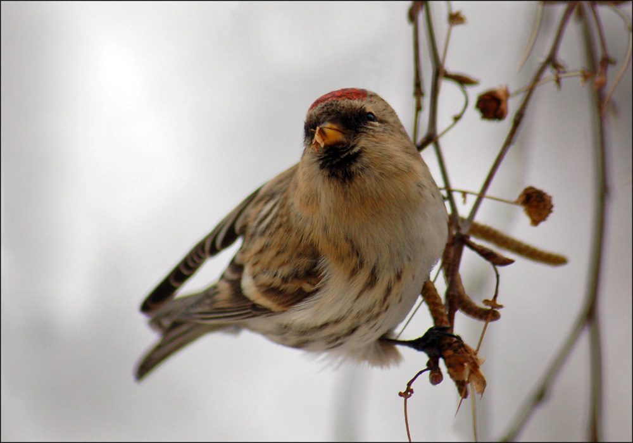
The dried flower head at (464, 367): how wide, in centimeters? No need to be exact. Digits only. 1
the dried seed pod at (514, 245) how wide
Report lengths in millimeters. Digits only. 4
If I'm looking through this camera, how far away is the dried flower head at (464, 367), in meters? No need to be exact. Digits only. 0.24
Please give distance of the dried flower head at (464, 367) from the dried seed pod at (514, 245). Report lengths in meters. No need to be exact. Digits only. 0.05
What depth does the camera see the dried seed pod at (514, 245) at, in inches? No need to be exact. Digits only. 11
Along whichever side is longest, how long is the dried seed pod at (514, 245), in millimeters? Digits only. 31
